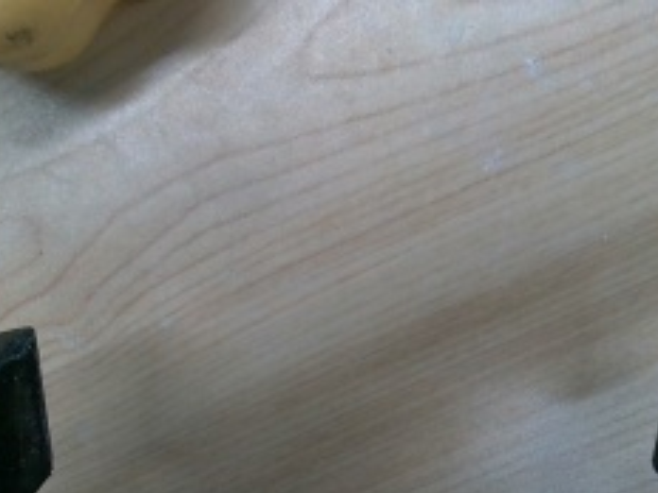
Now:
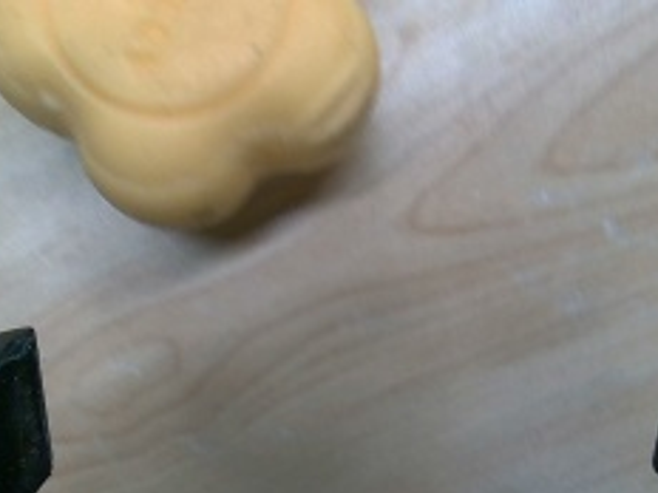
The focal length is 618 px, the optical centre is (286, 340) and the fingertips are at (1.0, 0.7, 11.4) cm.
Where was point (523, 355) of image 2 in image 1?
[434, 223]
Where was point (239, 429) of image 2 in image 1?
[113, 319]
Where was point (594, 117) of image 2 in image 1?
out of view
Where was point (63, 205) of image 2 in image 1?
out of view
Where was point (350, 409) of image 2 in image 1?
[237, 292]
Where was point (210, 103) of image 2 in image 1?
out of view
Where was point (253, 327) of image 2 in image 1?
[122, 199]
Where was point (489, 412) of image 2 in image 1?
[394, 290]
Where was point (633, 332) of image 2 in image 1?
[562, 193]
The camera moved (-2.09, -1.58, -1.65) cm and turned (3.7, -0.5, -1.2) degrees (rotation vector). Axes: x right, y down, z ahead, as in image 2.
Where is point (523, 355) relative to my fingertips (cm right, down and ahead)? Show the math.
Same point in image 1: (434, 223)
Lens distortion: small
With the camera's turn undone = (434, 223) rotated by (-3.7, 0.5, 1.2) degrees = (440, 267)
Parallax in y = 267 - 355 = -88 px
Pixels from centre = 267 - 340 = -73 px
Depth = (focal length * move down - pixels from centre * move ahead) / parallax = (618 * (-1.58) - (-73) * (-1.65)) / (-88) = (-976.44 - 120.45) / (-88) = -1096.89 / (-88) = 12.5 cm
Right of the camera = (x - centre x) * depth / focal length = (523 - 286) * 12.5 / 618 = 4.8 cm
Down from the camera = (y - centre y) * depth / focal length = (355 - 340) * 12.5 / 618 = 0.3 cm
From the fingertips = (right, down, depth) - fingertips = (4.8, 0.3, 12.5) - (1.0, 0.7, 11.4) = (3.8, -0.4, 1.1) cm
Between the fingers? maybe
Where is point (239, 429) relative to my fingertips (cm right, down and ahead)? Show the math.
Same point in image 1: (113, 319)
Lens distortion: small
With the camera's turn undone = (113, 319) rotated by (-3.7, 0.5, 1.2) degrees = (119, 355)
Parallax in x = 119 - 239 = -120 px
Pixels from centre = 119 - 286 = -167 px
Depth = (focal length * move right - pixels from centre * move ahead) / parallax = (618 * (-2.09) - (-167) * (-1.65)) / (-120) = (-1291.62 - 275.55) / (-120) = -1567.17 / (-120) = 13.1 cm
Right of the camera = (x - centre x) * depth / focal length = (239 - 286) * 13.1 / 618 = -1.0 cm
Down from the camera = (y - centre y) * depth / focal length = (429 - 340) * 13.1 / 618 = 1.9 cm
From the fingertips = (right, down, depth) - fingertips = (-1.0, 1.9, 13.1) - (1.0, 0.7, 11.4) = (-2.0, 1.2, 1.7) cm
Between the fingers? maybe
